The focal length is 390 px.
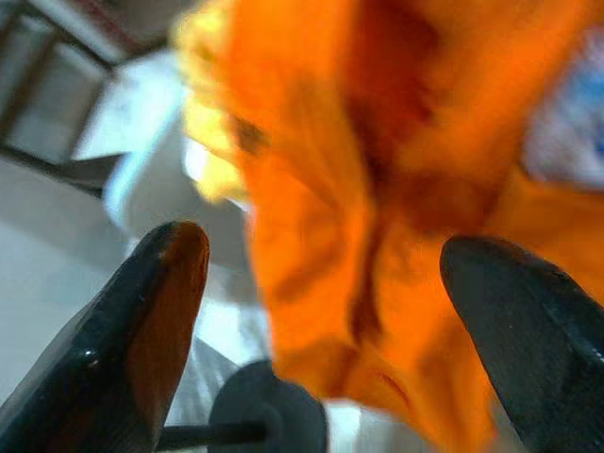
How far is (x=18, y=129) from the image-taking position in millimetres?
841

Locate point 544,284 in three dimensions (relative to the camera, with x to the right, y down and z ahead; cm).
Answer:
(4.4, 1.1, 6.8)

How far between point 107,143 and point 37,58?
282mm

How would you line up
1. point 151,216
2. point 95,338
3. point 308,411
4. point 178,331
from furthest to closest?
point 308,411
point 151,216
point 178,331
point 95,338

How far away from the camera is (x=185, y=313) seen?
83 millimetres

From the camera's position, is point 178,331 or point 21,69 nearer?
point 178,331

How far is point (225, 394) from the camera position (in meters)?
0.920

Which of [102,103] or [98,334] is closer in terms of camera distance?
[98,334]

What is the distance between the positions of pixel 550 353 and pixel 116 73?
112.0 centimetres

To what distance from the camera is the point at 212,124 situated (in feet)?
0.949

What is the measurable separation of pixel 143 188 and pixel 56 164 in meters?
0.722

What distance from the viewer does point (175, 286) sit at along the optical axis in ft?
0.246

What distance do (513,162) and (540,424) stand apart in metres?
0.089

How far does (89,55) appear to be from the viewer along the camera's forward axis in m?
0.984

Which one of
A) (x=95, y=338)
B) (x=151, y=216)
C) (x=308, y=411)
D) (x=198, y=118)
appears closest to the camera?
(x=95, y=338)

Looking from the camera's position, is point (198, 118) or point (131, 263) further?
point (198, 118)

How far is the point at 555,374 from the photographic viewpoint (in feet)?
0.205

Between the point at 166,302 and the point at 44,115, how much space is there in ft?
3.595

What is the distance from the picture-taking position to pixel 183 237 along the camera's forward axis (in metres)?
0.086

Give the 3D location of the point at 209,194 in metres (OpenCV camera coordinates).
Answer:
(-0.071, -0.024, 0.293)

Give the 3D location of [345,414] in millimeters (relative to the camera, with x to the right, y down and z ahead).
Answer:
(95, 409, 815)

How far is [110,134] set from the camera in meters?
0.851

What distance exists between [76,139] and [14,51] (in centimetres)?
22.4
